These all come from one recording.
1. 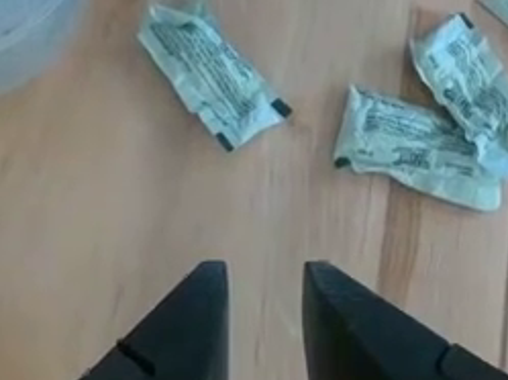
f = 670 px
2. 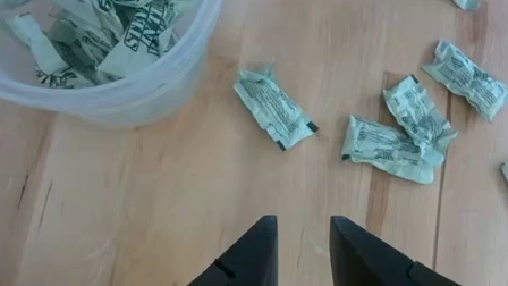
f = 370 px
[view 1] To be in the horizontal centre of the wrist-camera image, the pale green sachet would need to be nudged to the left.
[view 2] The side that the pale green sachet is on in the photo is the right.
